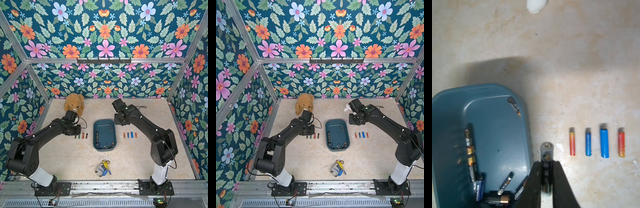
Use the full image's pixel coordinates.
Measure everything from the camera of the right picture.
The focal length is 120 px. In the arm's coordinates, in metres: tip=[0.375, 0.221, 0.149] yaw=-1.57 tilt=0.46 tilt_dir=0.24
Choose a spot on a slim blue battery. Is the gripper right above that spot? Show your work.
Slim blue battery: at (588, 143)
Where the gripper would land: (542, 168)
Offset right in the picture ≈ 0.071 m
Offset up in the picture ≈ -0.021 m (measured parallel to the ground, though from here the point appears above the landing spot)
Picture right, in the arm's axes = (cos(yaw), sin(yaw)) = (cos(-1.57), sin(-1.57)) = (0.001, -1.000)
Picture up, in the arm's axes = (-sin(yaw), cos(yaw)) = (1.000, 0.001)
Move = offset right * picture right + offset up * picture up = 0.071 * (0.001, -1.000) + (-0.021) * (1.000, 0.001) = (-0.021, -0.071) m
Goal = tip + move = (0.375, 0.221) + (-0.021, -0.071) = (0.354, 0.150) m
Length of the move = sqrt((-0.021)^2 + (-0.071)^2) = 0.074 m
Lined up (within 0.02 m)? 0.074 >= 0.02, so no
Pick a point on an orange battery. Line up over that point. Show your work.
Orange battery: at (572, 142)
Where the gripper would land: (542, 168)
Offset right in the picture ≈ 0.042 m
Offset up in the picture ≈ -0.020 m (measured parallel to the ground, though from here the point appears above the landing spot)
Picture right, in the arm's axes = (cos(yaw), sin(yaw)) = (cos(-1.57), sin(-1.57)) = (0.001, -1.000)
Picture up, in the arm's axes = (-sin(yaw), cos(yaw)) = (1.000, 0.001)
Move = offset right * picture right + offset up * picture up = 0.042 * (0.001, -1.000) + (-0.020) * (1.000, 0.001) = (-0.020, -0.042) m
Goal = tip + move = (0.375, 0.221) + (-0.020, -0.042) = (0.355, 0.179) m
Length of the move = sqrt((-0.020)^2 + (-0.042)^2) = 0.047 m
Lined up before the move (within 0.02 m)? 0.047 >= 0.02, so no
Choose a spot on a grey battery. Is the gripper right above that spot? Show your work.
Grey battery: at (546, 147)
Where the gripper would land: (542, 168)
Offset right in the picture ≈ 0.004 m
Offset up in the picture ≈ 0.020 m
Picture right, in the arm's axes = (cos(yaw), sin(yaw)) = (cos(-1.57), sin(-1.57)) = (0.001, -1.000)
Picture up, in the arm's axes = (-sin(yaw), cos(yaw)) = (1.000, 0.001)
Move = offset right * picture right + offset up * picture up = 0.004 * (0.001, -1.000) + 0.020 * (1.000, 0.001) = (0.020, -0.004) m
Goal = tip + move = (0.375, 0.221) + (0.020, -0.004) = (0.395, 0.217) m
Length of the move = sqrt(0.020^2 + (-0.004)^2) = 0.02040 m
Lined up (within 0.02 m)? 0.02040 >= 0.02, so no
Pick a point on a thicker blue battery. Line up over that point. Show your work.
Thicker blue battery: at (604, 142)
Where the gripper would land: (542, 168)
Offset right in the picture ≈ 0.098 m
Offset up in the picture ≈ -0.017 m (measured parallel to the ground, though from here the point appears above the landing spot)
Picture right, in the arm's axes = (cos(yaw), sin(yaw)) = (cos(-1.57), sin(-1.57)) = (0.001, -1.000)
Picture up, in the arm's axes = (-sin(yaw), cos(yaw)) = (1.000, 0.001)
Move = offset right * picture right + offset up * picture up = 0.098 * (0.001, -1.000) + (-0.017) * (1.000, 0.001) = (-0.017, -0.098) m
Goal = tip + move = (0.375, 0.221) + (-0.017, -0.098) = (0.358, 0.123) m
Length of the move = sqrt((-0.017)^2 + (-0.098)^2) = 0.099 m
Lined up before the move (within 0.02 m)? 0.099 >= 0.02, so no
